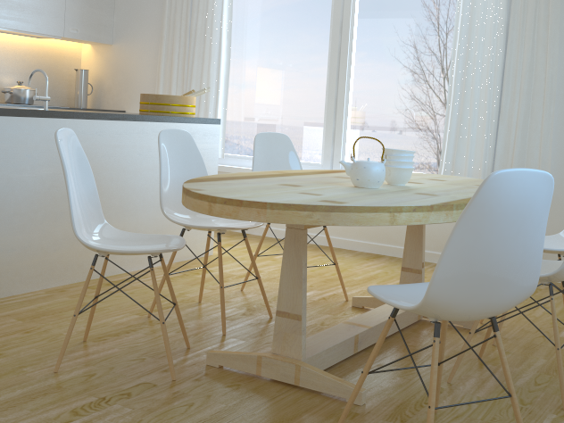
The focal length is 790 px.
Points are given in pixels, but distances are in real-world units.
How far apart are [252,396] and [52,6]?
4.78 meters

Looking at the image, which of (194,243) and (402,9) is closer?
(194,243)

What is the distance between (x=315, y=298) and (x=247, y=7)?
122 inches

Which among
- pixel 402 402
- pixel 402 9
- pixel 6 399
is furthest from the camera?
pixel 402 9

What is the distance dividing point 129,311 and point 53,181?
2.78 ft

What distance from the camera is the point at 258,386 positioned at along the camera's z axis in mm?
2956

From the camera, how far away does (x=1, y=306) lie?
12.6 feet

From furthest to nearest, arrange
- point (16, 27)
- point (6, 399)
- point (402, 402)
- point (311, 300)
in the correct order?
point (16, 27) → point (311, 300) → point (402, 402) → point (6, 399)

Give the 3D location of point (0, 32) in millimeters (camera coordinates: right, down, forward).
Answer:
(-2336, -1484, 6481)

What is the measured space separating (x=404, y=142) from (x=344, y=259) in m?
1.01

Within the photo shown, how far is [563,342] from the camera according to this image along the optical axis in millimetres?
3845

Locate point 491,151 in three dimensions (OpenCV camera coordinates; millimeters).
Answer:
(1432, -413, 5384)

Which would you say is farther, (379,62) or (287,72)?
(287,72)

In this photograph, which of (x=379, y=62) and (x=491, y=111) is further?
(x=379, y=62)

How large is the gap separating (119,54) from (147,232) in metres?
2.86

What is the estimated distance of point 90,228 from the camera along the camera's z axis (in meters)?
3.17

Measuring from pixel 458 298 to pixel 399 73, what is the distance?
3917mm

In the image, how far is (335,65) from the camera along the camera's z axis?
6142 mm

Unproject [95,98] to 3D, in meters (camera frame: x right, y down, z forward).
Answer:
(-1.75, -1.06, 7.39)

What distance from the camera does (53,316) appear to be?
147 inches

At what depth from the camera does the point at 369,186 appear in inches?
127

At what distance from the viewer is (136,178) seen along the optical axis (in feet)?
15.6

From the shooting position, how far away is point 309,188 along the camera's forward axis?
120 inches
